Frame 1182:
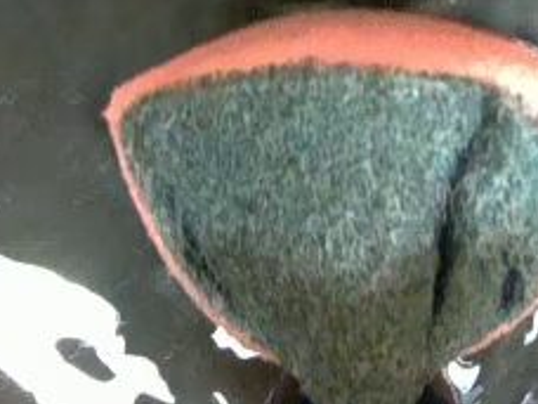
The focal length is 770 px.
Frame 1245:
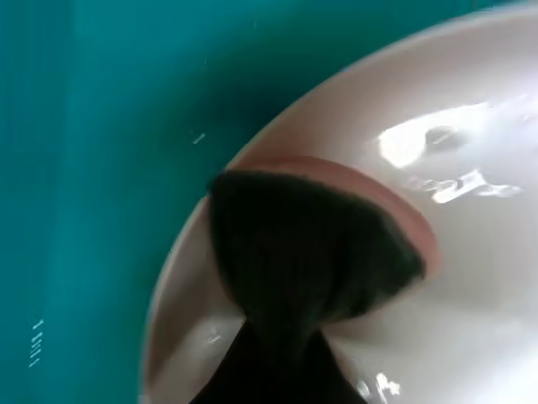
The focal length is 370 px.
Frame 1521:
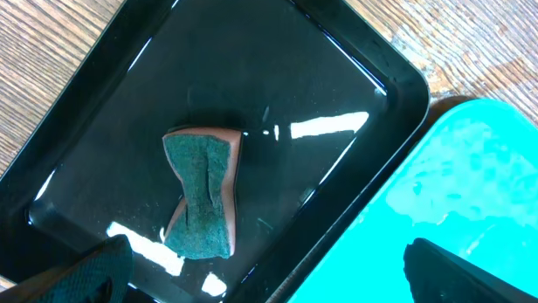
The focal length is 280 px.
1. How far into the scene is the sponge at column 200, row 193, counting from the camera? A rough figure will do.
0.19 m
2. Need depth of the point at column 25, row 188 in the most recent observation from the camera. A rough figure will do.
0.20 m
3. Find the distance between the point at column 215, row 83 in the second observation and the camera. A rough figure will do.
0.10 m
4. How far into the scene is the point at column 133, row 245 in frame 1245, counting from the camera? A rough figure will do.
0.11 m
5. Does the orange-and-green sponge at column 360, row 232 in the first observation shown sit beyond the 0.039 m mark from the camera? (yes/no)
Yes
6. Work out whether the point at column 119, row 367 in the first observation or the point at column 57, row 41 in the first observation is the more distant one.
The point at column 119, row 367 in the first observation
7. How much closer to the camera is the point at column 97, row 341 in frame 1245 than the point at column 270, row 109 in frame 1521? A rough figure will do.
0.10 m
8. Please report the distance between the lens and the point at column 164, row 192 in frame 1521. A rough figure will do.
0.22 m
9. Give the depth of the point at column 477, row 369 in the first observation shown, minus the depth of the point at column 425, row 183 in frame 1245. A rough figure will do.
0.03 m
